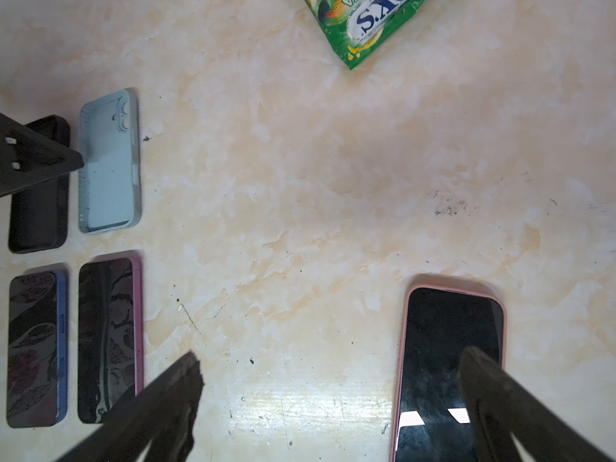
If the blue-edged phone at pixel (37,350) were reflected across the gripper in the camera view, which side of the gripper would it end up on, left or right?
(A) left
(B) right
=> B
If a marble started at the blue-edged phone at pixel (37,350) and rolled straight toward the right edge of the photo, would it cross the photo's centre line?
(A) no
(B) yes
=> B
